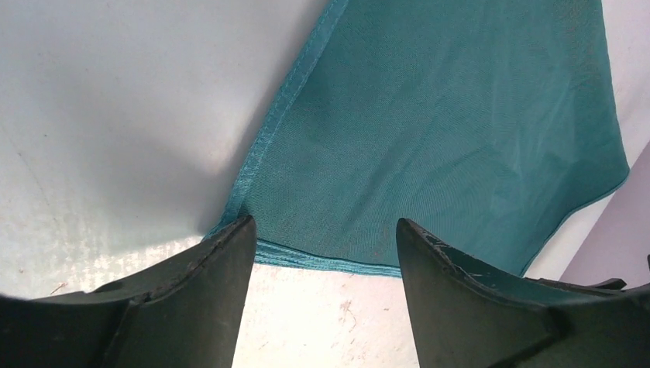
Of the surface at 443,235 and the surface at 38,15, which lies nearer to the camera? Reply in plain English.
Looking at the surface at 443,235 and the surface at 38,15, what sits nearer the lens is the surface at 38,15.
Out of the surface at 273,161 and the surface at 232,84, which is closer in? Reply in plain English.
Between the surface at 273,161 and the surface at 232,84, the lens is nearest to the surface at 232,84.
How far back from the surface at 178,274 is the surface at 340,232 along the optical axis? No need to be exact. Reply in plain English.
The difference in camera distance, the surface at 340,232 minus the surface at 178,274, is 109 mm.
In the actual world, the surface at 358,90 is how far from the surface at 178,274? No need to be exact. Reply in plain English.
distance from the surface at 358,90 to the surface at 178,274 is roughly 110 mm
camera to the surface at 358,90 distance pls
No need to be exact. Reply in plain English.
From the viewpoint of this photo, the surface at 358,90 is 153 mm away.
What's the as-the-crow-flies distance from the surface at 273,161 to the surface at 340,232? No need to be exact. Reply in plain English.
The actual distance between the surface at 273,161 and the surface at 340,232 is close to 68 mm.
